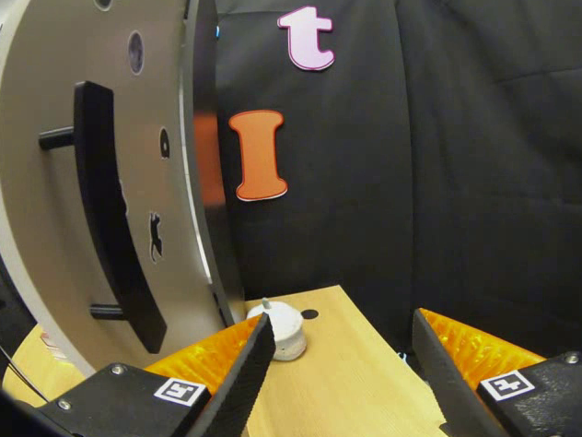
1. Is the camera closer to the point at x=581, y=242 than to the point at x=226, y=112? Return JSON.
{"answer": true}
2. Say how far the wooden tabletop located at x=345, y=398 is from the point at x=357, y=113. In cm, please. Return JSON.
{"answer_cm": 99.6}
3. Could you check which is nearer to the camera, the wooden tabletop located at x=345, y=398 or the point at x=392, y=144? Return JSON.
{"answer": "wooden tabletop located at x=345, y=398"}
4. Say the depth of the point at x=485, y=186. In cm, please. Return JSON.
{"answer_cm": 72.7}
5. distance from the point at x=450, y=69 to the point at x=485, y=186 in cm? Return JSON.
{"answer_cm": 48.7}
